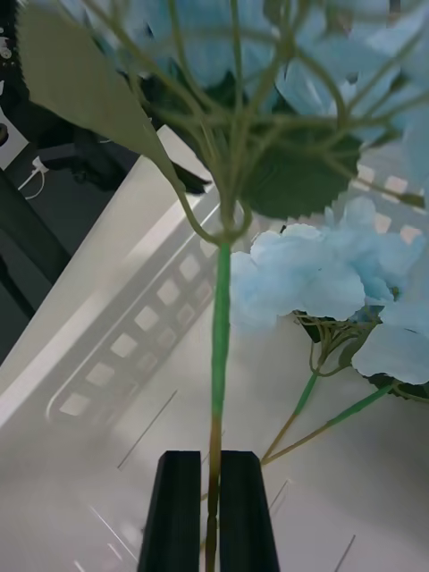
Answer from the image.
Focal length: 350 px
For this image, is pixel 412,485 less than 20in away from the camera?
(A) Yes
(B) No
A
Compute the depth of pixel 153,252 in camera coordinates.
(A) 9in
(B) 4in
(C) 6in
A
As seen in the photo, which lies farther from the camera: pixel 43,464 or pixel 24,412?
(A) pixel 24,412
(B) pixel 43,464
B
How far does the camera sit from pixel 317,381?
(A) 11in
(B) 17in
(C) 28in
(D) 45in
A
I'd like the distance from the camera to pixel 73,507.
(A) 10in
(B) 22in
A
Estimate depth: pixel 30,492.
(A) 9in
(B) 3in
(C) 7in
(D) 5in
A
